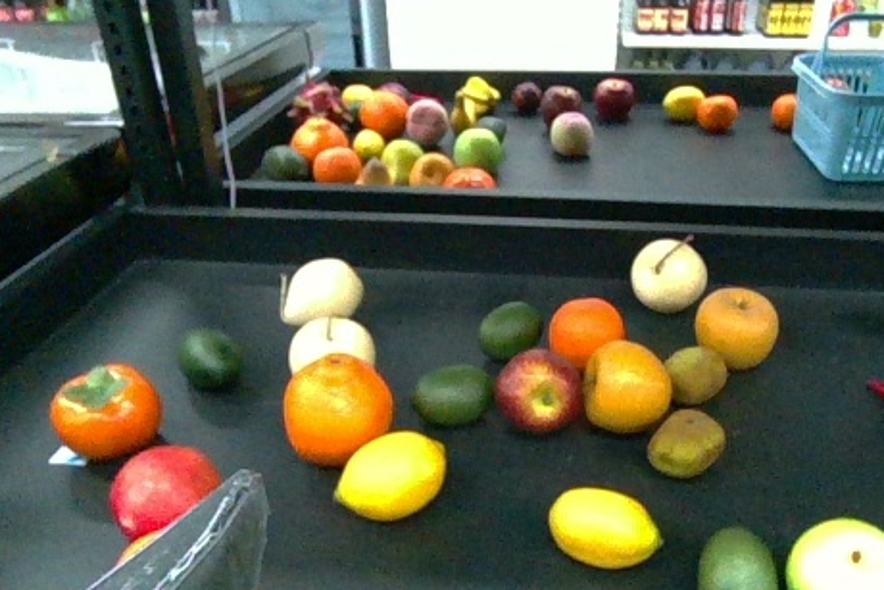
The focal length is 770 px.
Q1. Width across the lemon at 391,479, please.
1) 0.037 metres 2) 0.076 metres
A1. 2

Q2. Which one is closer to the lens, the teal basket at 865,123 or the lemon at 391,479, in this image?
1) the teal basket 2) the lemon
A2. 2

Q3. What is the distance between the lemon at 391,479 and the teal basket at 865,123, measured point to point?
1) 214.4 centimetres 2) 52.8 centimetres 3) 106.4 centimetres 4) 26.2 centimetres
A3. 3

